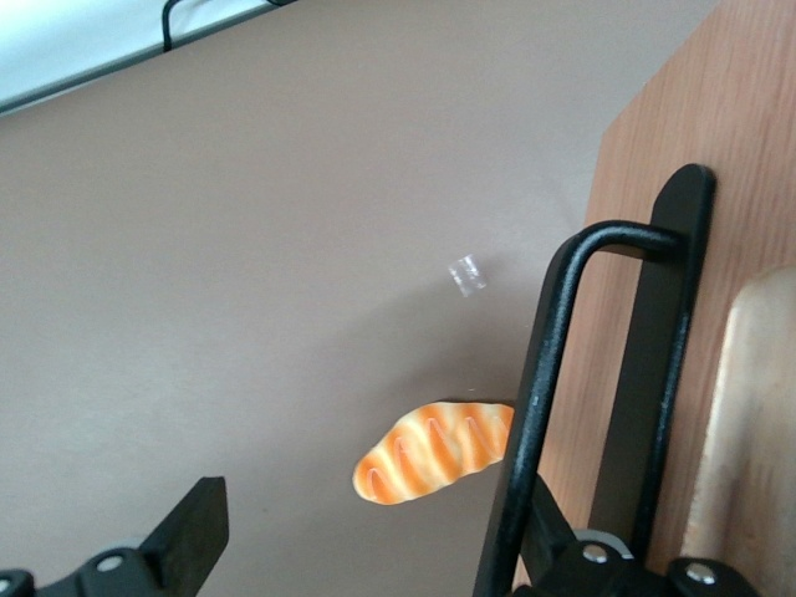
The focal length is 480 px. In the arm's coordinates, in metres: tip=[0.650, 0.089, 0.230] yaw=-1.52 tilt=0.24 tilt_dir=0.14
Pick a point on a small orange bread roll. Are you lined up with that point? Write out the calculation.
Small orange bread roll: pixel (429, 454)
Where the gripper would land: (392, 389)
Gap right in the picture: about 0.030 m
Gap up in the picture: about -0.049 m
Picture right, in the arm's axes = (cos(yaw), sin(yaw)) = (cos(-1.52), sin(-1.52)) = (0.051, -0.999)
Picture up, in the arm's axes = (-sin(yaw), cos(yaw)) = (0.999, 0.051)
Move = gap right * picture right + gap up * picture up = 0.030 * (0.051, -0.999) + (-0.049) * (0.999, 0.051) = (-0.047, -0.032) m
Target = tip + move = (0.650, 0.089) + (-0.047, -0.032) = (0.603, 0.057) m
Length of the move = sqrt((-0.047)^2 + (-0.032)^2) = 0.057 m
Lined up (within 0.02 m)? 0.057 >= 0.02, so no
